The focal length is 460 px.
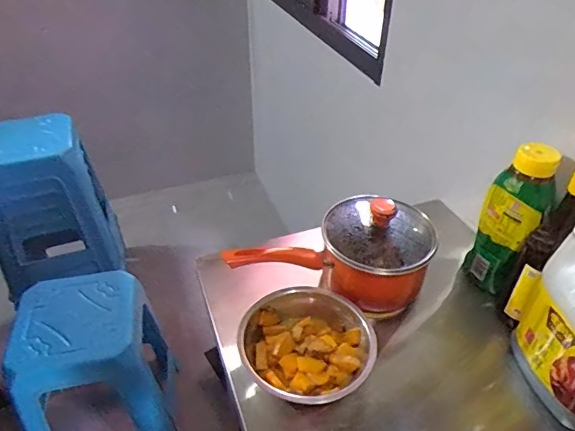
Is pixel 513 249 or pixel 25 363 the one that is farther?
pixel 25 363

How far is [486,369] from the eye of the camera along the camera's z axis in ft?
2.507

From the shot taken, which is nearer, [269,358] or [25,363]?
[269,358]

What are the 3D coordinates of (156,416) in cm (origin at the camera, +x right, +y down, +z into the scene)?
(-36.7, 56.1, 128.7)

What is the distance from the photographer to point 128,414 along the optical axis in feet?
4.151

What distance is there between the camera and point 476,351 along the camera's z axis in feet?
2.572

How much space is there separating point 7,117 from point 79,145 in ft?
0.705

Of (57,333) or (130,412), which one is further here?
(130,412)

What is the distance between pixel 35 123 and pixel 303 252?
3.560 ft

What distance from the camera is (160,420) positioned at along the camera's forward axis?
4.212ft

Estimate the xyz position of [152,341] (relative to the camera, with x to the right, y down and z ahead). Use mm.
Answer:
(-419, 393, 1439)

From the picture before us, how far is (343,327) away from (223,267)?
5.544ft

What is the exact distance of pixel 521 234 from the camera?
0.655 metres

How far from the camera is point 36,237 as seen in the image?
1.532 meters

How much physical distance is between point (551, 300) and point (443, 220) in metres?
0.410

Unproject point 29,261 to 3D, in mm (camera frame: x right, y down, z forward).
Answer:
(-854, 152, 1523)

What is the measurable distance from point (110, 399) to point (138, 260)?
832mm

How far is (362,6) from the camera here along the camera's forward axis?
1.423 meters

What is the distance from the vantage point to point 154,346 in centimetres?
144.9

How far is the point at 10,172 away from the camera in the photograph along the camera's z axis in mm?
1372

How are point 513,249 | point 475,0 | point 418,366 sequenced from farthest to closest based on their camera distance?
point 475,0
point 418,366
point 513,249

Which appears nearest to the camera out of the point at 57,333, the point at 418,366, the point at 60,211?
the point at 418,366

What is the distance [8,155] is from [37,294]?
47.0 centimetres
